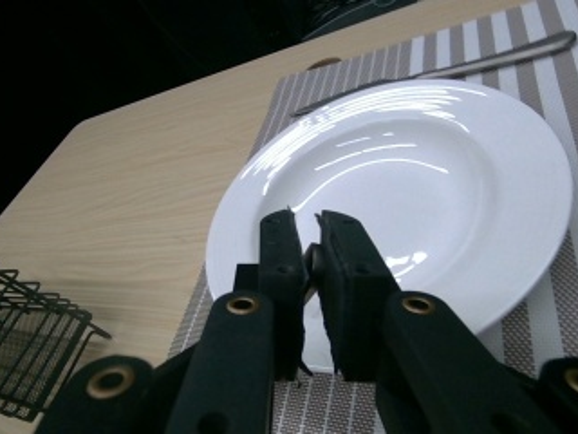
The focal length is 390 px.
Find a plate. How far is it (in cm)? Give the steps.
Location: (430, 158)
Endpoints: (236, 176), (568, 220)
Size in pixels = sqrt((568 - 236)^2 + (220 - 176)^2) = 335 px
Actual size: about 21.2 cm
Depth = focal length * actual size / size in pixels = 390 * 21.2 / 335 = 24.7 cm
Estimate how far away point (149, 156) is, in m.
0.51
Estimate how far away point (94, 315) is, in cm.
34.8
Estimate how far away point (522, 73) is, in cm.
28.5
